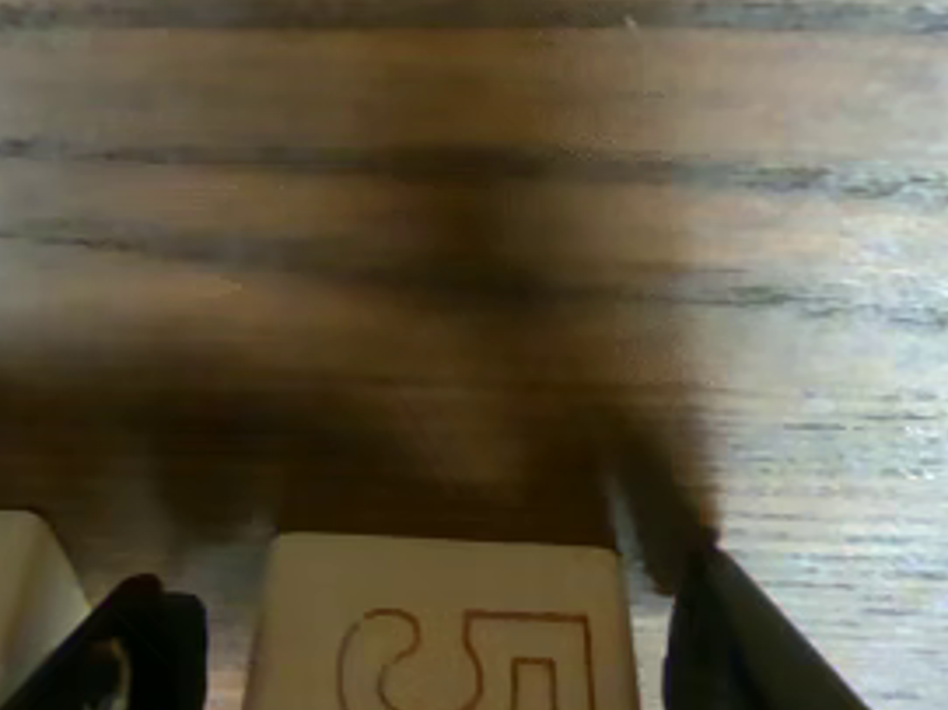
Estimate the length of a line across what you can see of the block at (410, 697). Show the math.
True size ≈ 2.8 cm
Endpoints: (246, 697), (634, 697)
Size in the image = 634 - 246 = 388 px
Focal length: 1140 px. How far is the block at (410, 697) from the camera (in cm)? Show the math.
Depth = focal length × true size / size in the image = 1140 × 2.8 / 388 = 8.2 cm
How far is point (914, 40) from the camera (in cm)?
6.5
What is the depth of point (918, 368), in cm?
8.1
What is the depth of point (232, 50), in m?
0.069
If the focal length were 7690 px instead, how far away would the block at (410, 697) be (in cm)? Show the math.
Depth = focal length × true size / size in the image = 7690 × 2.8 / 388 = 55.5 cm
